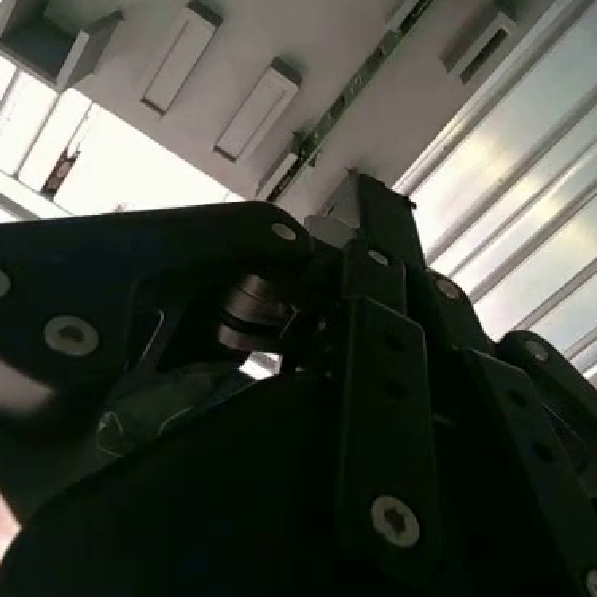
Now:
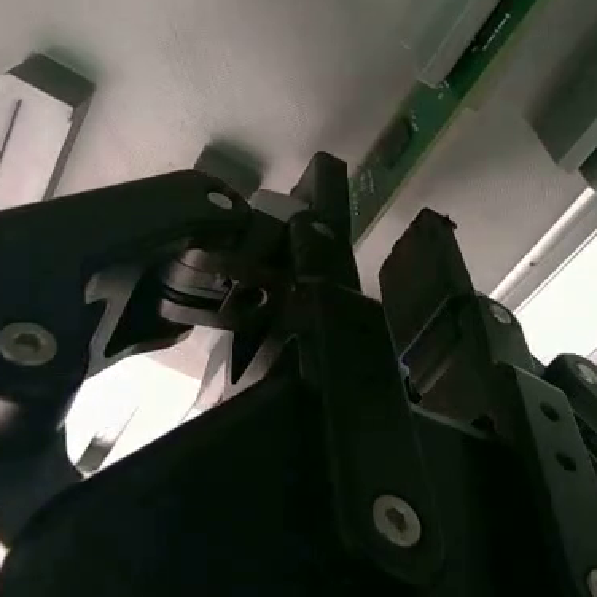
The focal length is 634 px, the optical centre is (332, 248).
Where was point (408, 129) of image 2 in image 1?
[380, 54]
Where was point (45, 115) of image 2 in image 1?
[199, 31]
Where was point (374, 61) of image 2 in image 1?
[365, 19]
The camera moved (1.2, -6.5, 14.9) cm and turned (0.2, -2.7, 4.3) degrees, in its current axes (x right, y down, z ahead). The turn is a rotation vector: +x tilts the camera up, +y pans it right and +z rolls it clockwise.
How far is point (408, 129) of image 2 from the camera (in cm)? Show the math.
Match in image 1: (380, 54)
Lens distortion: small
Without the rotation = (380, 54) rotated by (-0.2, 2.7, -4.3) degrees = (395, 51)
Disparity in y = 51 − 129 = -78 px
Pixels from centre = 51 − 248 = -197 px
Depth = (focal length × move down − pixels from centre × move ahead) / disparity = (634 × (-6.5) − (-197) × 14.9) / (-78) = (-4121 − (-2935.3)) / (-78) = -1185.7 / (-78) = 15.2 cm
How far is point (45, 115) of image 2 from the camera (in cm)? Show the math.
Match in image 1: (199, 31)
Lens distortion: small
Without the rotation = (199, 31) rotated by (-0.2, 2.7, -4.3) degrees = (214, 45)
Disparity in x = 214 − 45 = 169 px
Pixels from centre = 214 − 332 = -118 px
Depth = (focal length × move right − pixels from centre × move ahead) / disparity = (634 × 1.2 − (-118) × 14.9) / 169 = (760.8 − (-1758.2)) / 169 = 2519 / 169 = 14.9 cm
